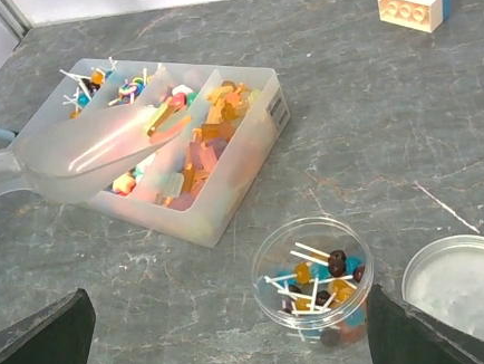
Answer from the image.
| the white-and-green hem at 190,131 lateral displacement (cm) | no white-and-green hem in view |
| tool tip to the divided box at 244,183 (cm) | 30.8 |
